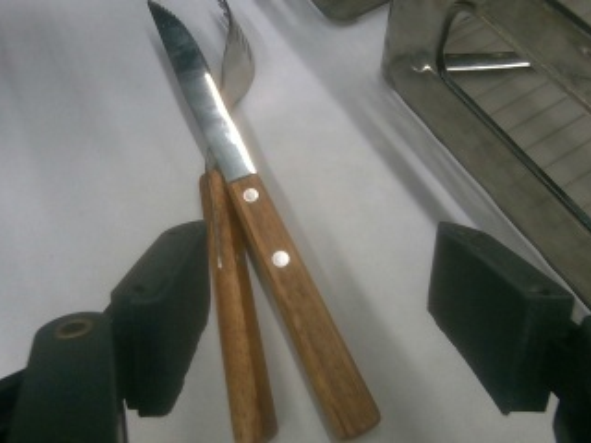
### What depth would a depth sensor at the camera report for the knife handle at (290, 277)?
14.1 centimetres

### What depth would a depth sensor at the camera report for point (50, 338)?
6.1 centimetres

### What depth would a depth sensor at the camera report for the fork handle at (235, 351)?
12.9 centimetres

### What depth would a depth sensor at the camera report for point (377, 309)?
14.7 centimetres

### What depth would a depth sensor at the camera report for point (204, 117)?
16.8 centimetres

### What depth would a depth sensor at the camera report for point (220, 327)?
13.5 centimetres

